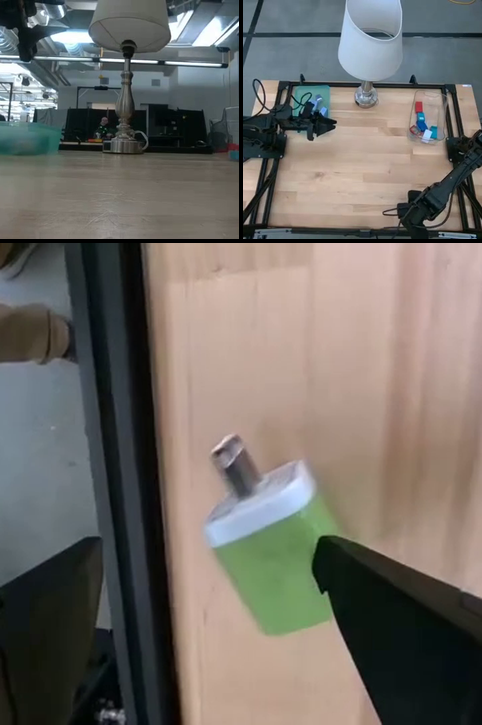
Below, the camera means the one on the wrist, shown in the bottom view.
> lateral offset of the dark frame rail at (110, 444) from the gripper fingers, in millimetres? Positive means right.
-35
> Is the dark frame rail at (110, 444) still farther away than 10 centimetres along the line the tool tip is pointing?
no
